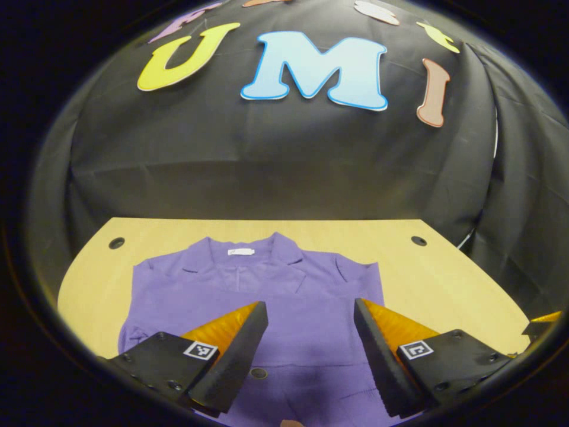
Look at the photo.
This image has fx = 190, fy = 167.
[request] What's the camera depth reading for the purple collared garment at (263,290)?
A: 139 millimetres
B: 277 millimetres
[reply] B
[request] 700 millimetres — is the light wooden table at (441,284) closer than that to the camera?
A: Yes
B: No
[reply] A
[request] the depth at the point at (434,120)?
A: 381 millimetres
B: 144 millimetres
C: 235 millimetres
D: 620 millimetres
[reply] A
